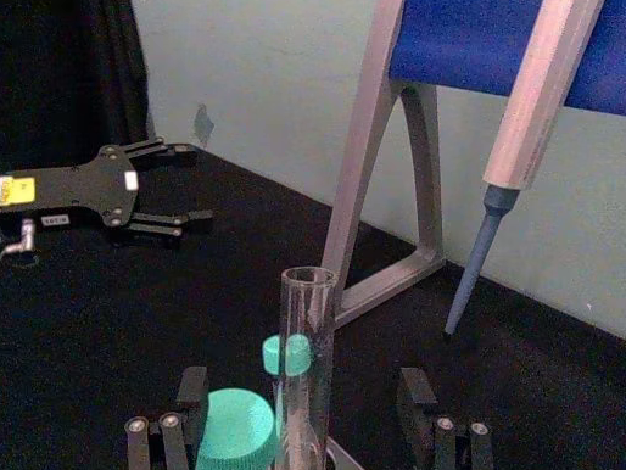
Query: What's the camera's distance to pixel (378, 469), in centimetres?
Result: 29.6 centimetres or so.
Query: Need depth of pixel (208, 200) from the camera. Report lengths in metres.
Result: It's 0.636 metres away.
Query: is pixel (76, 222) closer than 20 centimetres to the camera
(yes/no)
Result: No
